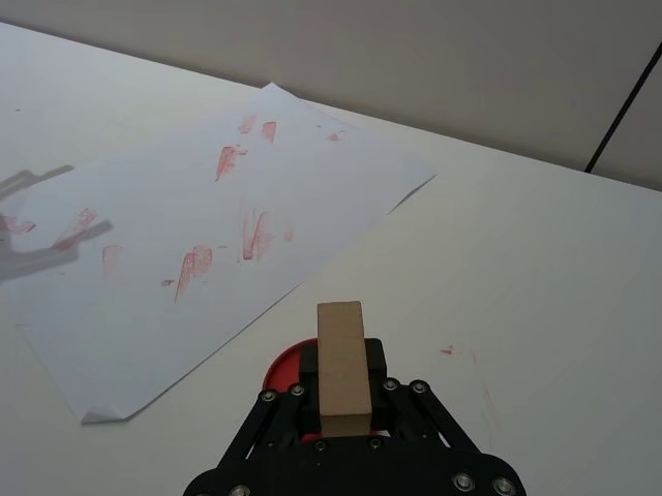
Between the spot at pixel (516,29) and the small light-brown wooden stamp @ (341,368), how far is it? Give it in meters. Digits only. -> 0.316
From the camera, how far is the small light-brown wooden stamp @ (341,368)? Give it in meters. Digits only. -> 0.145
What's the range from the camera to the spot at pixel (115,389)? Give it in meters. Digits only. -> 0.212
